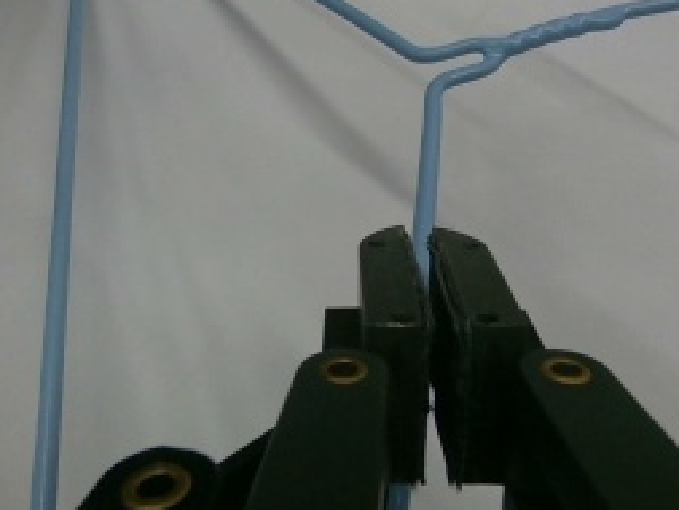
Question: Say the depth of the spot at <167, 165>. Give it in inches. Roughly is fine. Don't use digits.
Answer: eight inches

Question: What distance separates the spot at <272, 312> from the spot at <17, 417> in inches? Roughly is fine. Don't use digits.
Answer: three inches

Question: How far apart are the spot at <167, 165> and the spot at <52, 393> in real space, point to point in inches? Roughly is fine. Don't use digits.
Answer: three inches

